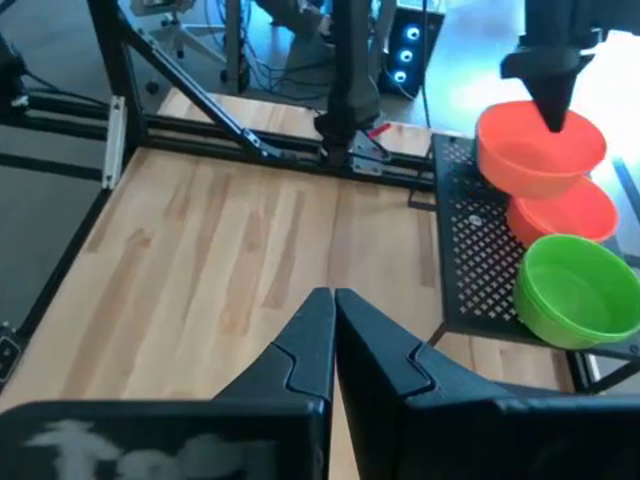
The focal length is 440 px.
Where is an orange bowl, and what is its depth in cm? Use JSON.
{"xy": [512, 138], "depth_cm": 59.4}
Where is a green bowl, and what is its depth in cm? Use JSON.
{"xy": [580, 299], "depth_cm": 47.2}
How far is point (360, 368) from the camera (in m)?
0.083
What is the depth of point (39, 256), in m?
1.605
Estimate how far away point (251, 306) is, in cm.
61.9
